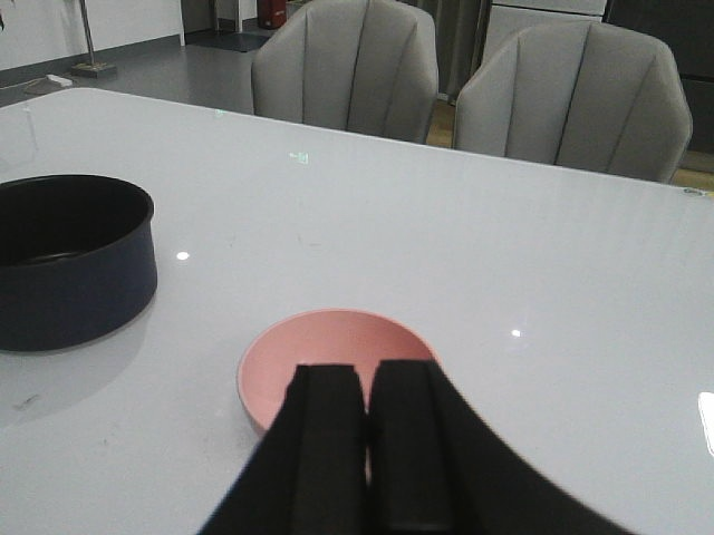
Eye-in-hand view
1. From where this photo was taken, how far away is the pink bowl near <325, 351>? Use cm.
approx. 42.4 centimeters
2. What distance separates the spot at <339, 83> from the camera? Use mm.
approx. 1388 millimeters
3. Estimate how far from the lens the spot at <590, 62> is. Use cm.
approx. 119.3 centimeters
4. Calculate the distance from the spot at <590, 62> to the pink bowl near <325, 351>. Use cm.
approx. 105.5 centimeters
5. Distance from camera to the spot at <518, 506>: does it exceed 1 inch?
yep
